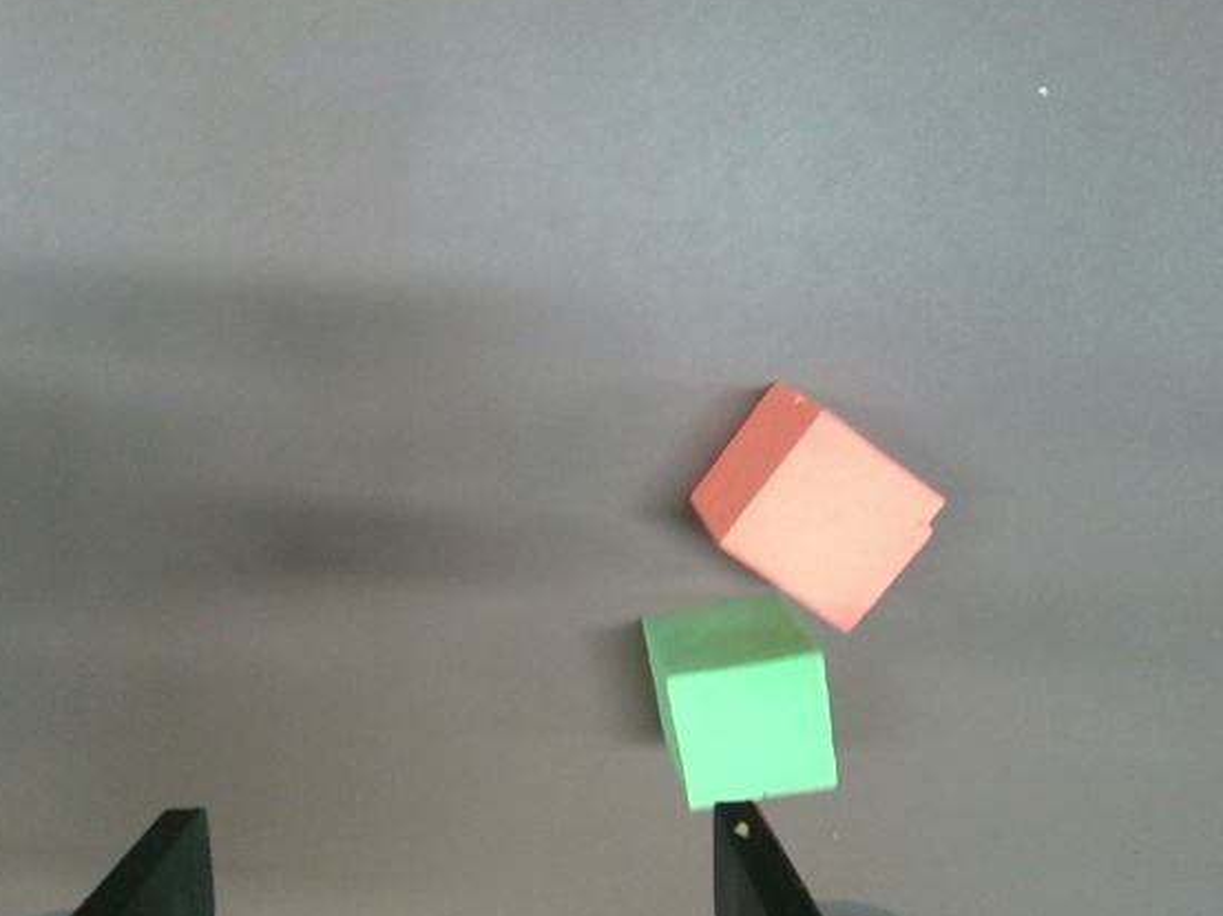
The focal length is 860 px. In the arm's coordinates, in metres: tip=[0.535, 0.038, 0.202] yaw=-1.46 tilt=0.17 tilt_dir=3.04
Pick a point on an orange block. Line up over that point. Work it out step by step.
Orange block: at (819, 507)
Going straight down, the gripper lands at: (506, 509)
Error right in the picture ≈ 0.111 m
Error up in the picture ≈ 0.017 m
Picture right, in the arm's axes = (cos(yaw), sin(yaw)) = (cos(-1.46), sin(-1.46)) = (0.111, -0.994)
Picture up, in the arm's axes = (-sin(yaw), cos(yaw)) = (0.994, 0.111)
Move = error right × picture right + error up × picture up = 0.111 × (0.111, -0.994) + 0.017 × (0.994, 0.111) = (0.029, -0.108) m
New position = tip + move = (0.535, 0.038) + (0.029, -0.108) = (0.564, -0.070) m
Length of the move = √(0.029² + (-0.108)²) = 0.112 m
Already lined up (within 0.02 m)? 0.112 ≥ 0.02, so no
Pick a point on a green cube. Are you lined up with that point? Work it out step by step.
Green cube: at (741, 702)
Going straight down, the gripper lands at: (506, 509)
Error right in the picture ≈ 0.089 m
Error up in the picture ≈ -0.059 m
Picture right, in the arm's axes = (cos(yaw), sin(yaw)) = (cos(-1.46), sin(-1.46)) = (0.111, -0.994)
Picture up, in the arm's axes = (-sin(yaw), cos(yaw)) = (0.994, 0.111)
Move = error right × picture right + error up × picture up = 0.089 × (0.111, -0.994) + (-0.059) × (0.994, 0.111) = (-0.049, -0.095) m
New position = tip + move = (0.535, 0.038) + (-0.049, -0.095) = (0.486, -0.057) m
Length of the move = √((-0.049)² + (-0.095)²) = 0.107 m
Lined up (within 0.02 m)? 0.107 ≥ 0.02, so no
